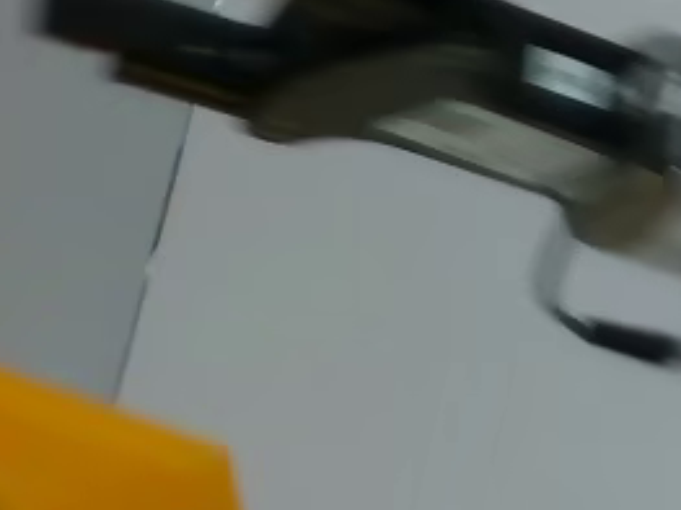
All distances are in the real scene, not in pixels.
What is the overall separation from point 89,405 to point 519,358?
348mm

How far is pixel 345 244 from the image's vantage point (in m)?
0.850

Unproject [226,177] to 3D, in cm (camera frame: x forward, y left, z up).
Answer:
(86.6, 6.2, 4.3)

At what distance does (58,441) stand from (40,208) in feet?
0.788

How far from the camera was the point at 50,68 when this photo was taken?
0.720 metres

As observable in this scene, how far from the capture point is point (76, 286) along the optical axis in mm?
802

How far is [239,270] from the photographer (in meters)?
0.864

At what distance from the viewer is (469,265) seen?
83.4 cm

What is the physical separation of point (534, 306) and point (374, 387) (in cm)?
9.5

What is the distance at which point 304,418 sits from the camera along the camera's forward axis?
2.806ft

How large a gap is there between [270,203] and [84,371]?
0.137 metres

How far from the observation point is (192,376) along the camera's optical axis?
2.855 ft

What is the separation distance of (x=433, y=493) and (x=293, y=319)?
11.9 cm

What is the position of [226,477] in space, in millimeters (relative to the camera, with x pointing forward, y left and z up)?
(511, 37, -73)

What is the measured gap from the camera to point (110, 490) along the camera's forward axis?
1.708 feet

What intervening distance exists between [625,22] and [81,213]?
11.39 inches

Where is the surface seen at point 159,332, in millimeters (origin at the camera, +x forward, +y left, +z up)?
(875, 101, -43)

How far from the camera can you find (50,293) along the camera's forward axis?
2.552 ft
